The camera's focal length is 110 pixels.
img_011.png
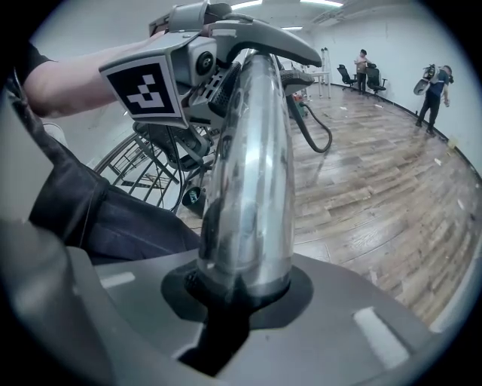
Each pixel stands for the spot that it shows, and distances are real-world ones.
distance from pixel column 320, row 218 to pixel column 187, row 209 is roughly 1.38 m
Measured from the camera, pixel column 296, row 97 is 1.55 m away.
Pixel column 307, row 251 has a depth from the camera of 0.64 m.
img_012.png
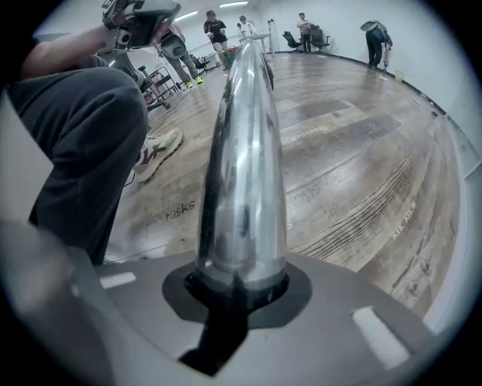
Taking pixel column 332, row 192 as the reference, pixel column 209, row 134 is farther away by 0.22 m.
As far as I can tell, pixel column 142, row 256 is 0.24 m from the camera.
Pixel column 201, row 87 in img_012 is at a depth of 1.15 m.
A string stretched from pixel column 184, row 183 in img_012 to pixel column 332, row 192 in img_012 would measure 0.38 m.
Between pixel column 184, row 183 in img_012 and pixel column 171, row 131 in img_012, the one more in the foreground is pixel column 184, row 183 in img_012.
